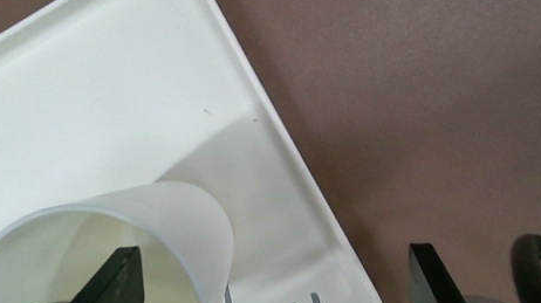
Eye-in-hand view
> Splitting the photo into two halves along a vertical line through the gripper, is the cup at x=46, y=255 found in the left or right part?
left
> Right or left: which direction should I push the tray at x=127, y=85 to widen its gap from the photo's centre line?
left
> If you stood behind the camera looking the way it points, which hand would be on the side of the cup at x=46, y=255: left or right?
left
